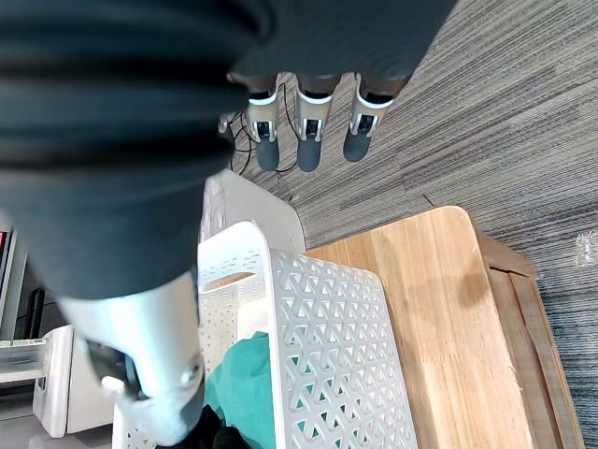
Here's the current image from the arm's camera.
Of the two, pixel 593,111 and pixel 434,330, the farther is pixel 593,111.
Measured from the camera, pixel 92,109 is 4 centimeters away.
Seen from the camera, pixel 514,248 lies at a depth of 64 centimeters.
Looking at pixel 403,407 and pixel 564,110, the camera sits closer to pixel 403,407.
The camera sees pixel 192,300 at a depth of 7 centimeters.
